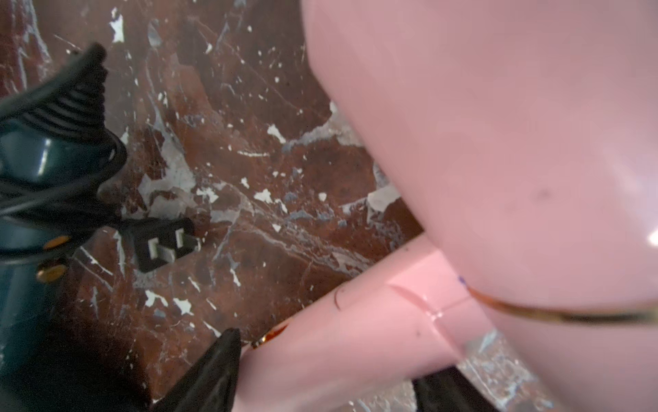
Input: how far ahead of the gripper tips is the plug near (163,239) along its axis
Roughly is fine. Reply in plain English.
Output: Measured along the approach axis, the fingertips are short of the plug near (163,239) by 0.03 m.
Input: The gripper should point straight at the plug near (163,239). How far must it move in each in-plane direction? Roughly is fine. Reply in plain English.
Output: The planar move that aligns the end effector with the plug near (163,239) is 0.08 m left and 0.03 m up.
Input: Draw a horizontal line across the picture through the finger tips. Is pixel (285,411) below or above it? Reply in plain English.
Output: Pixel (285,411) appears below the finger tips in the picture.
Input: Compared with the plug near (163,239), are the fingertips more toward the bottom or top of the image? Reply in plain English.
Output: The fingertips are closer to the bottom edge than the plug near (163,239).
